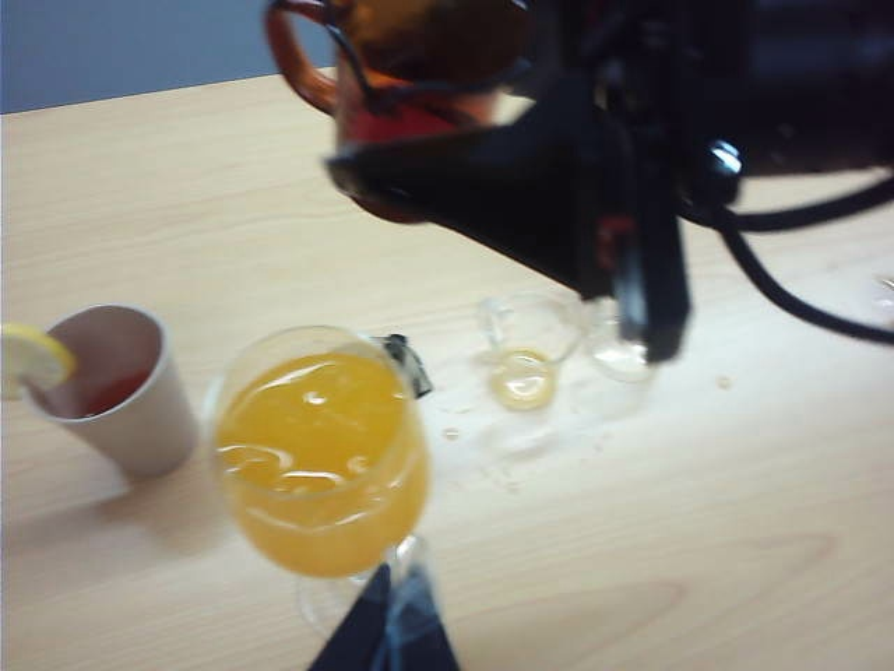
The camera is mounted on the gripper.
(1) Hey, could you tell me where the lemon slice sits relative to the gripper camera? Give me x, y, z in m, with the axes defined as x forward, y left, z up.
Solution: (0.328, 0.216, -0.012)
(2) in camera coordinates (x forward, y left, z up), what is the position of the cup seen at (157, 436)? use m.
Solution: (0.366, 0.173, -0.057)
